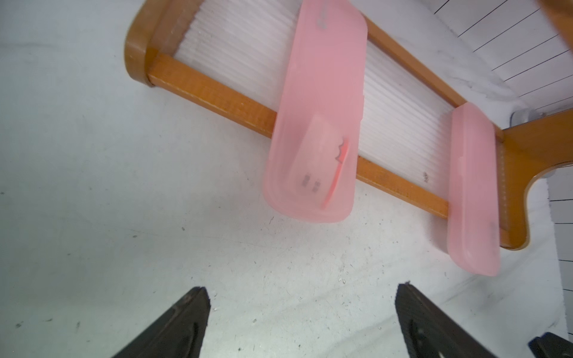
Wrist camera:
The pink case at pixel (311, 164) sits on which side of the fingers, left or right?
right
As viewed from the wrist camera, by how much is the pink case at pixel (311, 164) above or below the gripper's line? Give it in meters.
0.029 metres up
How deep is the pink case at pixel (311, 164) relative to the fingertips, in the gripper's pointing direction? Give it in meters.
about 0.077 metres
